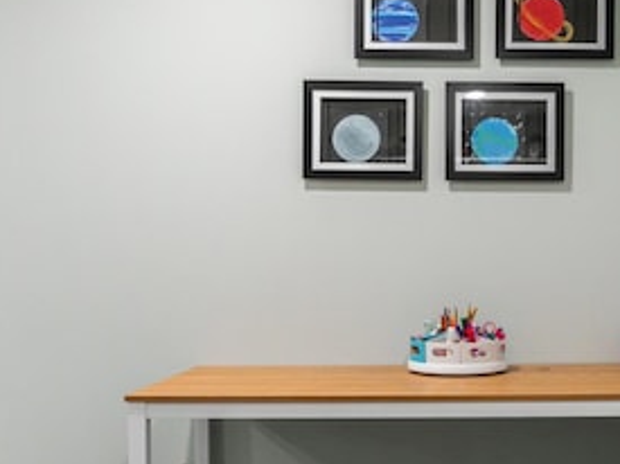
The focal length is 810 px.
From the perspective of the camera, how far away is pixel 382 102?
2.54 metres

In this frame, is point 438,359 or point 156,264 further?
point 156,264

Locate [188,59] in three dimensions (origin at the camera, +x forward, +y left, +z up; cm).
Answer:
(267, 36, 53)

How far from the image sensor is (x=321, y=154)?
2569mm

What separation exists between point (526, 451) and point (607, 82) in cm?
120

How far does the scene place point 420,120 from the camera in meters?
2.54

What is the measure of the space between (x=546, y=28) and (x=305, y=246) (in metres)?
1.02

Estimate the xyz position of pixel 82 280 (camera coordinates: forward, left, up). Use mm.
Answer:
(2684, 687, -154)

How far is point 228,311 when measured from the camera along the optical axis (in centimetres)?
261

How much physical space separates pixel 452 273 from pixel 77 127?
1246mm

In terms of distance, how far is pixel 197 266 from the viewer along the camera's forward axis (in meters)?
2.63

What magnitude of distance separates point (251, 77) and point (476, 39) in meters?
0.72

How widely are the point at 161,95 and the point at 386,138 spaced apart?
2.34 ft

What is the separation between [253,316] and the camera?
2.60 m

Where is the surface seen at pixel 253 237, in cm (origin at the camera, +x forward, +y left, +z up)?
(261, 17, -2)

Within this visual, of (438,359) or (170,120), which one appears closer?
(438,359)

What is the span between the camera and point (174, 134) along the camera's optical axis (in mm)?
2662

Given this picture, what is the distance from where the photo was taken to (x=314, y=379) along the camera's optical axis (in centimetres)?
224

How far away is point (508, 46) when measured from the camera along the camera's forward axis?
2485 millimetres

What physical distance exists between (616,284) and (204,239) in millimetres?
1303
